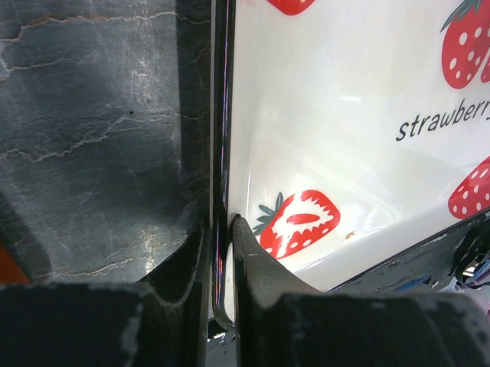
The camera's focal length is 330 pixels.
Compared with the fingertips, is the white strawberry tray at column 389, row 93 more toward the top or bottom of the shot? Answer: top
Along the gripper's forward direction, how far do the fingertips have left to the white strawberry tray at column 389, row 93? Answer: 59 millimeters
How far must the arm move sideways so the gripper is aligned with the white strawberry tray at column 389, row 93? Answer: 84 millimeters to the right
